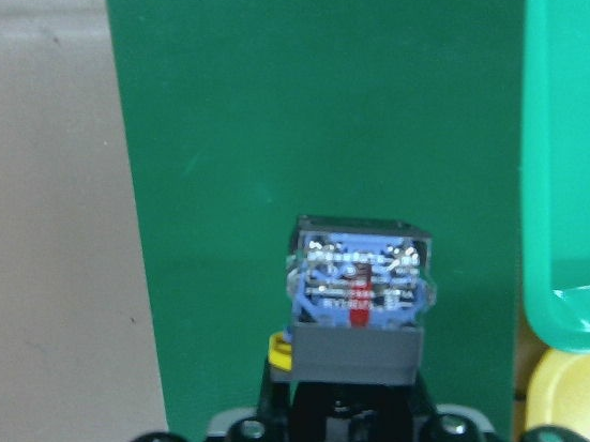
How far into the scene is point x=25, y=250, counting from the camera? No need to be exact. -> 11 inches, roughly.
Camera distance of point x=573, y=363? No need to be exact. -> It's about 13 inches away.
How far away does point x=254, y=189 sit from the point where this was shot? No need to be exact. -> The depth is 8 inches.
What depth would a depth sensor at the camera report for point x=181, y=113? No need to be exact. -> The camera is 8 inches from point x=181, y=113.
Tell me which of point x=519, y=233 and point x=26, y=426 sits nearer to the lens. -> Point x=519, y=233 is closer to the camera.
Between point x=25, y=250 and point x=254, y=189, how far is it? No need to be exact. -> Roughly 6 inches in a straight line.
